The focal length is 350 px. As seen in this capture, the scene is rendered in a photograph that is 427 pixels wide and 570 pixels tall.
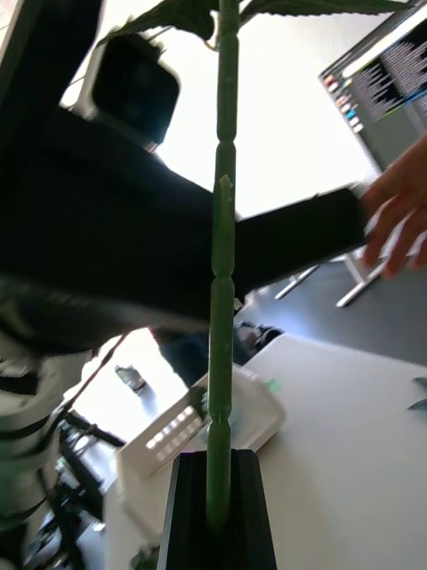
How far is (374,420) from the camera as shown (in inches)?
24.36

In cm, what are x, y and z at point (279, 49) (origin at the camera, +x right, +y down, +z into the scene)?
(47.1, -157.6, 230.3)

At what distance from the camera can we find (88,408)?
3.967m

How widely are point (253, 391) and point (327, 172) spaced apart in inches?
94.01

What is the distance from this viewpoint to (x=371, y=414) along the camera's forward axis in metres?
0.635

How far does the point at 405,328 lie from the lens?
2054 mm

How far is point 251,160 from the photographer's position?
3441mm

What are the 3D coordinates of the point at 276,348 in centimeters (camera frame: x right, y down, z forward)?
(21.0, 19.6, 109.7)

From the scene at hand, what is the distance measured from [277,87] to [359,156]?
0.786 m

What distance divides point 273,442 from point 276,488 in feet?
0.384

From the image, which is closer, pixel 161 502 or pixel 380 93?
pixel 161 502

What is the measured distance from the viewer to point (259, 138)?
10.192ft

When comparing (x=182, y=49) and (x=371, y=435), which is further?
(x=182, y=49)

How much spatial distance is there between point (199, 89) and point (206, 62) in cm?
31.0

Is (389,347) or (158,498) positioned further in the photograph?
(389,347)

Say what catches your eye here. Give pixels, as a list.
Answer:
- flower stem [223, 268]

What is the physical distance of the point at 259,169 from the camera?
3.424 m

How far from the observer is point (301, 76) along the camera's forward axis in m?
2.309
